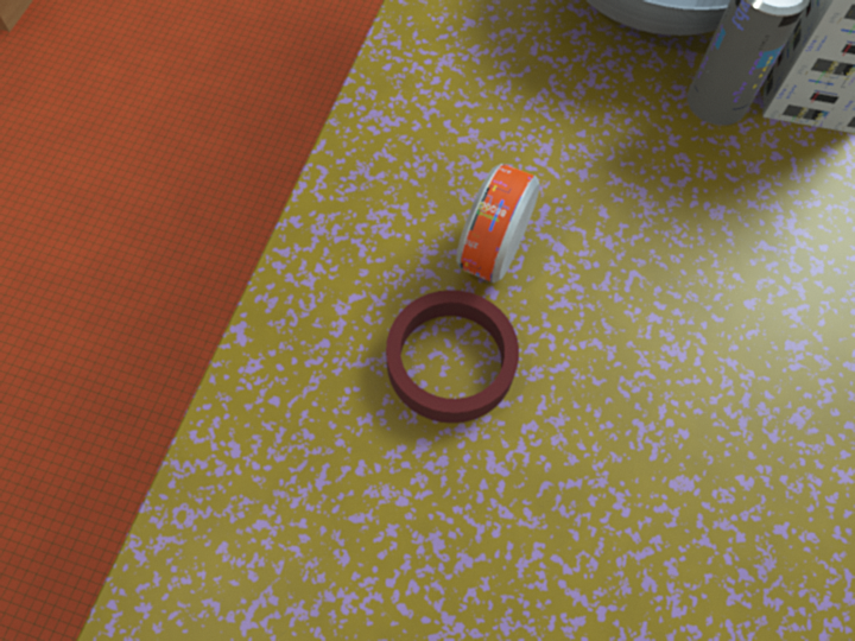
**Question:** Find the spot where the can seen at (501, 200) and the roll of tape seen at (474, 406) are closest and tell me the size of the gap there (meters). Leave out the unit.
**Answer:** 0.014

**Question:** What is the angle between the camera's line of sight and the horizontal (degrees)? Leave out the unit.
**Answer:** 65

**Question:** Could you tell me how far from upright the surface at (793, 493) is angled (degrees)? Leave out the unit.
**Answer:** 90

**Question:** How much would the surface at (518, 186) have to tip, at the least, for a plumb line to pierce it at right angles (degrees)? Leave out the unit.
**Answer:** 13

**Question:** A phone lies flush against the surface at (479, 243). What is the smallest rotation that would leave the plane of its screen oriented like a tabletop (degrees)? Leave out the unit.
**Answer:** 58

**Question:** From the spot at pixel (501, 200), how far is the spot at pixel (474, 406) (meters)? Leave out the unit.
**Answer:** 0.147

